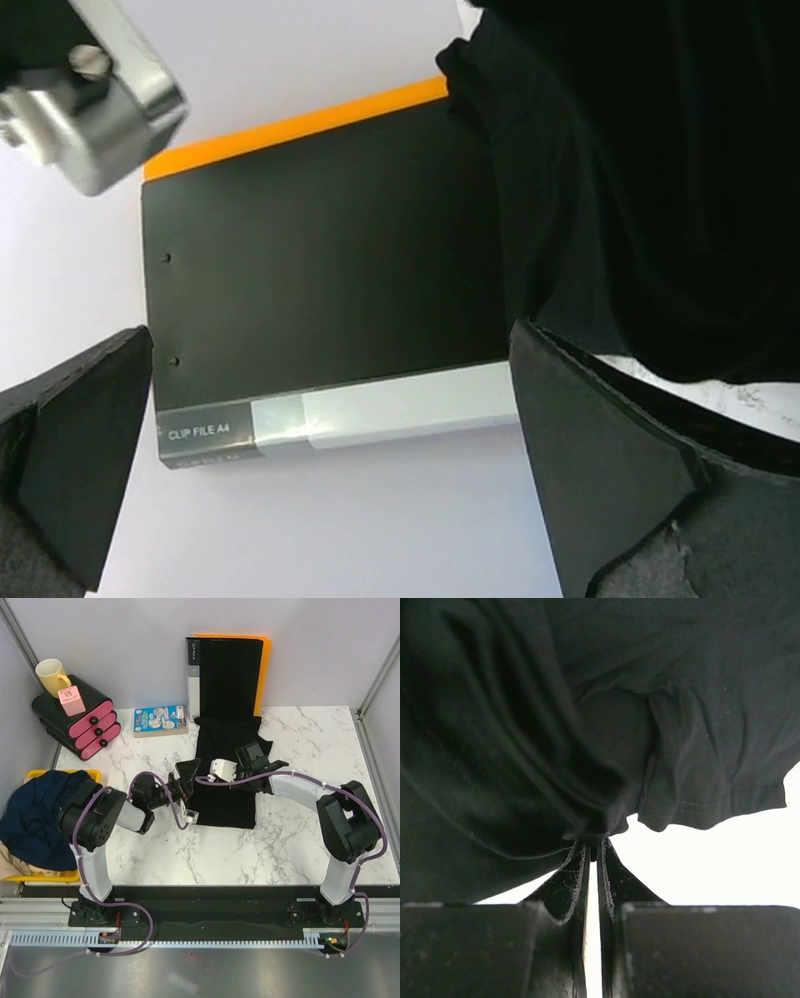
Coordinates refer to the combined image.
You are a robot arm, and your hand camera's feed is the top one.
Lateral offset, tool tip to the black t-shirt located at [666, 107]? Answer: Right 9.0 centimeters.
Camera distance of the black t-shirt located at [666, 107]? Answer: 16.6 centimeters.
